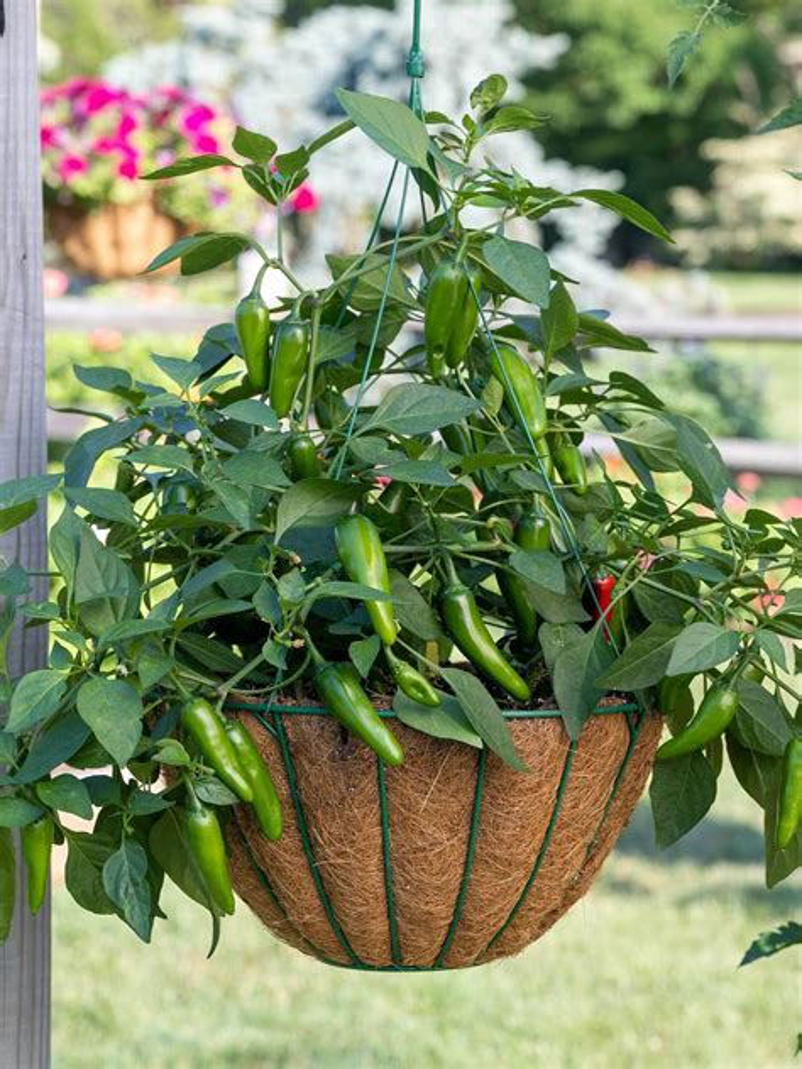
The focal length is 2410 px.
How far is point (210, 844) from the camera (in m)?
1.516
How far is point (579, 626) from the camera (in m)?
1.636
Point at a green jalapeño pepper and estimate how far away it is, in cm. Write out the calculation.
Position in the image: (477, 636)
Endpoints: (447, 559), (520, 701)
Size in the image = sqrt((520 - 447)**2 + (701 - 559)**2) = 160 px
Actual size ~ 10.3 cm
Distance from the camera = focal length * actual size / size in the image = 2410 * 10.3 / 160 = 155.1 cm
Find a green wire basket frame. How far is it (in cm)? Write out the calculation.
Position in the image: (386, 833)
Endpoints: (254, 870), (620, 785)
Size in the image = sqrt((620 - 254)**2 + (870 - 785)**2) = 376 px
Actual size ~ 24.4 cm
Distance from the camera = focal length * actual size / size in the image = 2410 * 24.4 / 376 = 156.4 cm
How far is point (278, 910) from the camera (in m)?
1.676
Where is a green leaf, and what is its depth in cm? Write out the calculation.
Position in the image: (420, 410)
Endpoints: (369, 416), (481, 403)
Size in the image = sqrt((481 - 369)**2 + (416 - 403)**2) = 113 px
Actual size ~ 7.3 cm
Distance from the camera = focal length * actual size / size in the image = 2410 * 7.3 / 113 = 155.7 cm
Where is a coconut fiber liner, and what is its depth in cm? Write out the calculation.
Position in the image: (433, 836)
Endpoints: (234, 870), (637, 799)
Size in the image = sqrt((637 - 234)**2 + (870 - 799)**2) = 409 px
Actual size ~ 27.4 cm
Distance from the camera = focal length * actual size / size in the image = 2410 * 27.4 / 409 = 161.5 cm
